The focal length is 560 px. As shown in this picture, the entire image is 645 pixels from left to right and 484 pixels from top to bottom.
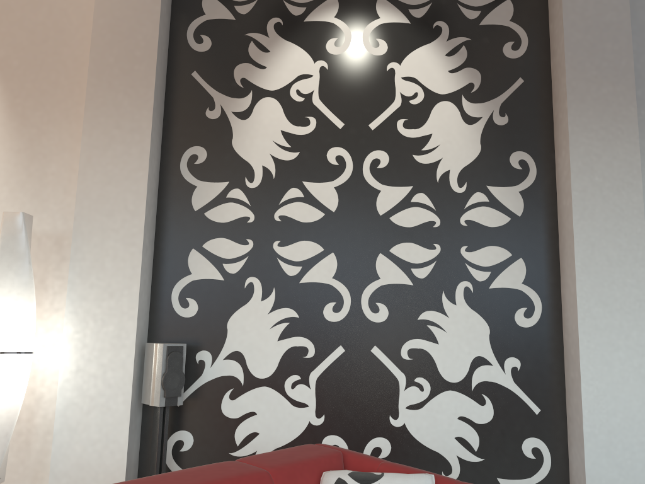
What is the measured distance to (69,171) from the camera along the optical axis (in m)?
3.39

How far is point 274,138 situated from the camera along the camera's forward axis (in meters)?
3.42

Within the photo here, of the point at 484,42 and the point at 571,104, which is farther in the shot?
the point at 484,42

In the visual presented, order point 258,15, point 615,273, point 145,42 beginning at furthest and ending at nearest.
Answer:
point 258,15
point 145,42
point 615,273

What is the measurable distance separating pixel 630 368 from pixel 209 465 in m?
2.31

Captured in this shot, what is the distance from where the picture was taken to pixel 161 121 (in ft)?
11.2

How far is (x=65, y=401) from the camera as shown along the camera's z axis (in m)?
2.99

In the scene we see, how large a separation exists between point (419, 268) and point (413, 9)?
1.66m

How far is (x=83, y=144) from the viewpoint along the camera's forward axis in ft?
10.5

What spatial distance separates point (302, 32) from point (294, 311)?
175cm

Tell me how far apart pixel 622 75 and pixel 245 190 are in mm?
2315

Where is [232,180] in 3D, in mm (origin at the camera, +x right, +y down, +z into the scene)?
(-543, -372, 3380)

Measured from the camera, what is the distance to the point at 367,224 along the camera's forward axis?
10.9 ft

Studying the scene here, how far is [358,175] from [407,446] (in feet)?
5.21

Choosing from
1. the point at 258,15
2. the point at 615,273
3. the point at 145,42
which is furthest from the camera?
the point at 258,15

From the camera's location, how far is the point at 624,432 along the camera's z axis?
294 centimetres

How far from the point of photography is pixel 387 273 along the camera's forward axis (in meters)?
3.28

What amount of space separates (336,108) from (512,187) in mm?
1169

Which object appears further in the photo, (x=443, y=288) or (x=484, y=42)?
(x=484, y=42)

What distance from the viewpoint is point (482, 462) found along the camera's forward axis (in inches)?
123

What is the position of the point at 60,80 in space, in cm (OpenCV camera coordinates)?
(-163, -101, 349)

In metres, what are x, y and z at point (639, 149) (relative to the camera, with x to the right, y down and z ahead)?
(1.81, -0.53, 3.19)
